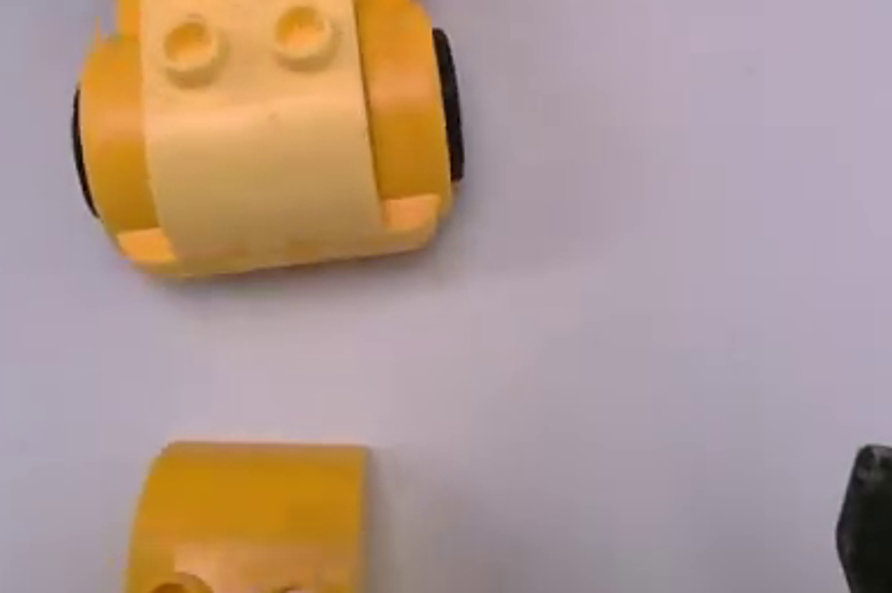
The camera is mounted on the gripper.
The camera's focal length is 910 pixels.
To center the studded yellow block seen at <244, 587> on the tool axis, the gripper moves 21 millimeters to the left and 29 millimeters down.
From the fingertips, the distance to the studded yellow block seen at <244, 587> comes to 38 millimeters.
